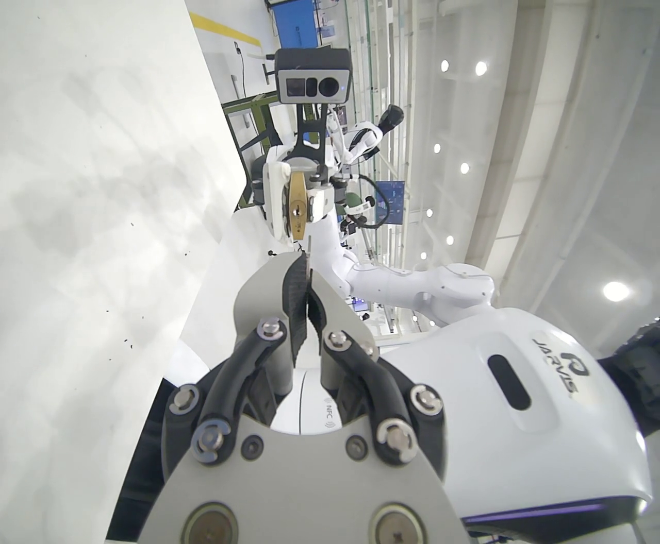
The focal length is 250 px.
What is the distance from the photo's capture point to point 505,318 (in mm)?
348

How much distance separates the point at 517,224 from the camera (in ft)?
13.131

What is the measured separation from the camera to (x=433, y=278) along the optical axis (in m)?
0.522

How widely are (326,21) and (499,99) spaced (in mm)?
3390

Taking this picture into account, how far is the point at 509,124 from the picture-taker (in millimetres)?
3452

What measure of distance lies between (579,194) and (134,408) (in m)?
4.611

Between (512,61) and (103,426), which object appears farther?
(512,61)

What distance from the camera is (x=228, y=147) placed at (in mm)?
558

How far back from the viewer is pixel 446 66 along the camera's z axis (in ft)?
13.182

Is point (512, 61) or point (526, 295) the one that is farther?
point (526, 295)

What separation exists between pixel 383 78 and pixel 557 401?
6178mm

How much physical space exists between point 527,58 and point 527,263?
300.5 centimetres

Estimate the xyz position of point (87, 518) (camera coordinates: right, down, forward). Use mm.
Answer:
(-178, 193, 166)

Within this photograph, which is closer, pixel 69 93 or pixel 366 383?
pixel 366 383

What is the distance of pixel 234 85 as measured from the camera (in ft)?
8.007

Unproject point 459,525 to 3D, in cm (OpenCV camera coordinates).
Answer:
(2.9, 5.0, 4.4)

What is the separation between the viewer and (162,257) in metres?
0.310

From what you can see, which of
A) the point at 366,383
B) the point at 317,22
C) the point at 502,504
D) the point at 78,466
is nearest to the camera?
the point at 366,383

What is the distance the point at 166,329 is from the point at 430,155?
5981mm

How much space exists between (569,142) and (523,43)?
1.433 m

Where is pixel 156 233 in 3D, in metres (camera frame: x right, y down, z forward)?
(-0.196, -0.053, 0.305)

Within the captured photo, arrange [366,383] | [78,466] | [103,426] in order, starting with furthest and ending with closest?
[103,426] > [78,466] > [366,383]

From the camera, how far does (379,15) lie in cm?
417.3
